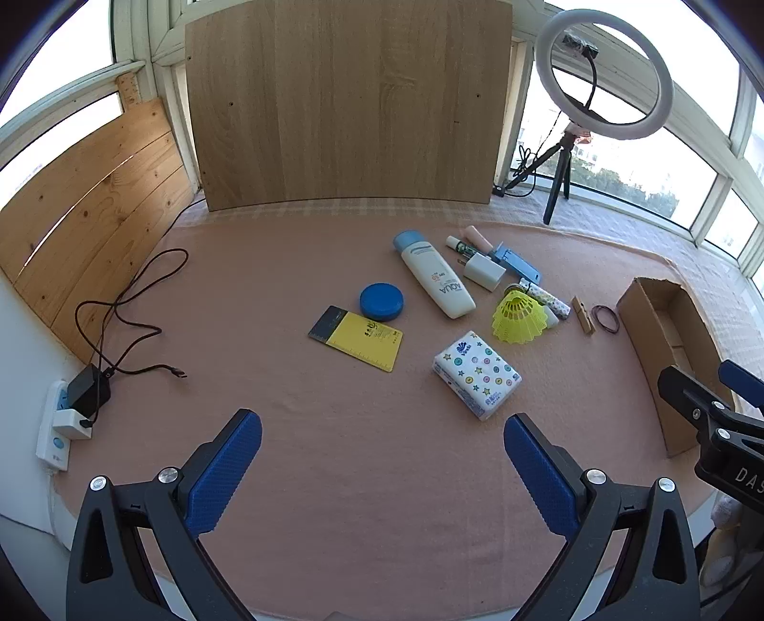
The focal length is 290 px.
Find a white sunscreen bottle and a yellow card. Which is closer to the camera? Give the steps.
White sunscreen bottle: pixel (423, 259), depth ≈ 35.2 cm
Yellow card: pixel (364, 339), depth ≈ 31.2 cm
Compare the depths: 31.2 < 35.2
Closer: yellow card
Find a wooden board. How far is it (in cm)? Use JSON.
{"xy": [311, 98], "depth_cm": 35.5}
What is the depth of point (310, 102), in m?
0.361
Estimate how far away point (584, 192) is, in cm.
57.1
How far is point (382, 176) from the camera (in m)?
0.465
